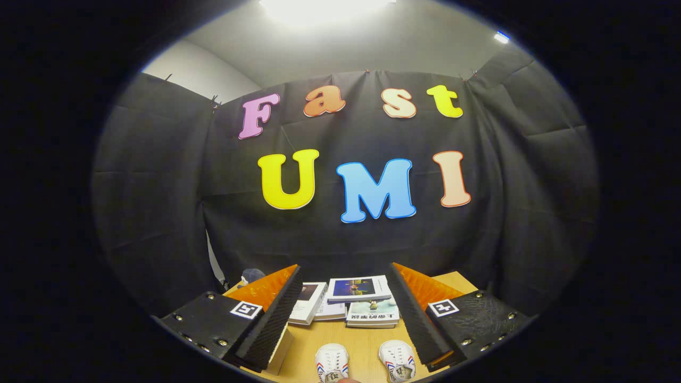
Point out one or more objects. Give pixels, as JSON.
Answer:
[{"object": "wooden table", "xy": [362, 340]}]

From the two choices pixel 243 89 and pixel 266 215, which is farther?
pixel 243 89

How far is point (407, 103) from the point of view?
786 mm

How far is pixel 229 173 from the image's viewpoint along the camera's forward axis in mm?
914

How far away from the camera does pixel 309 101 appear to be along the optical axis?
85.6 cm

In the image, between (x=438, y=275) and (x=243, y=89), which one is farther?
(x=243, y=89)

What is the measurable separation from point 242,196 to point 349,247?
697mm

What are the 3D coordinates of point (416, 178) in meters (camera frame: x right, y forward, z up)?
(0.336, 0.780, 0.108)

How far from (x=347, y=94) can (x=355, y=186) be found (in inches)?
23.89

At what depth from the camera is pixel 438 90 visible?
2.473 feet

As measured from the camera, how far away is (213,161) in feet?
3.072

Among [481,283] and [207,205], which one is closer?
[481,283]

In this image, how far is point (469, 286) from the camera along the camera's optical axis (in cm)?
52.7

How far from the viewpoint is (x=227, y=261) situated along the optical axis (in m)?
0.931

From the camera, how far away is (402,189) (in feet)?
2.582

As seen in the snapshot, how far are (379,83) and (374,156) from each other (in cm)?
54.7

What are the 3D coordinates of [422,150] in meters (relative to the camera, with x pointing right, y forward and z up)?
(0.378, 0.776, 0.272)

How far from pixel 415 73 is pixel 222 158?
4.682 ft
